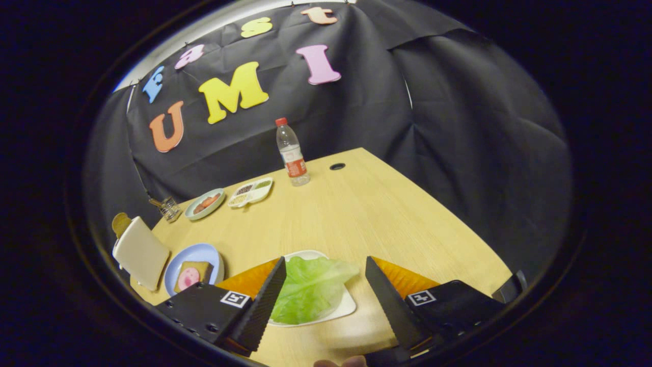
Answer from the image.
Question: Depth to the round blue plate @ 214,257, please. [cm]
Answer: 24 cm

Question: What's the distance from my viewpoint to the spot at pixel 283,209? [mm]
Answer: 390 mm

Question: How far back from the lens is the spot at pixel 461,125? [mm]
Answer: 445 mm

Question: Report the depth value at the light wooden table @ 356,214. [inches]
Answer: 12 in

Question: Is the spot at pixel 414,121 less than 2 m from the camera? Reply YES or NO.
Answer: YES

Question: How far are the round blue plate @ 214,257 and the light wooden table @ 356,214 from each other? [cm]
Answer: 31 cm

